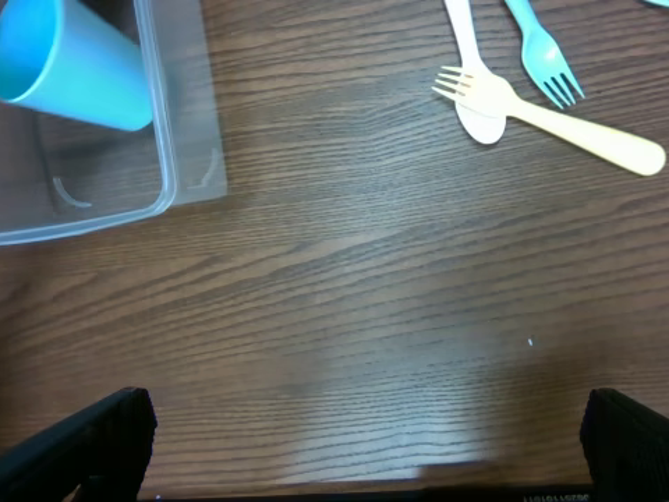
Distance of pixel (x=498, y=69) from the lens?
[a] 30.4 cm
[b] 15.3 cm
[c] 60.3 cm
a

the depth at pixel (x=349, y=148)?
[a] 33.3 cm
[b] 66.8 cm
a

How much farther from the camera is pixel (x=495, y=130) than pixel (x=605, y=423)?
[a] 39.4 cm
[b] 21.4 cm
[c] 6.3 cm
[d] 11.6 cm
b

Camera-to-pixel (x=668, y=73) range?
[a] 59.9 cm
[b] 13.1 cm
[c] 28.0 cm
c

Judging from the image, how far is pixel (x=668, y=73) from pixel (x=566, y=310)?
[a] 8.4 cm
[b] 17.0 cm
b

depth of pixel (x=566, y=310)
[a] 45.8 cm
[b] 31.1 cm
b

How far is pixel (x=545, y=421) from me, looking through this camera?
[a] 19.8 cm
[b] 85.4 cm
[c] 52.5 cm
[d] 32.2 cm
d

